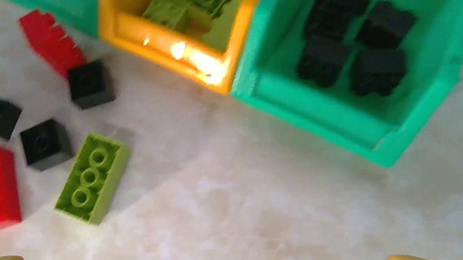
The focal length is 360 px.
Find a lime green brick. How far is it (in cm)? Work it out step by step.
Position in the image: (85, 198)
Edge pixels: (77, 217), (110, 140)
Span in the image = sqrt((110 - 77)^2 + (217 - 140)^2) = 84 px
Physical span ≈ 6.3 cm
Distance = focal length * physical span / span in the image = 360 * 6.3 / 84 = 27.0 cm
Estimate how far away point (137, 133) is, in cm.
29.7
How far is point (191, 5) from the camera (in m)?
0.296
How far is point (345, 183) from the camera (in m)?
0.262
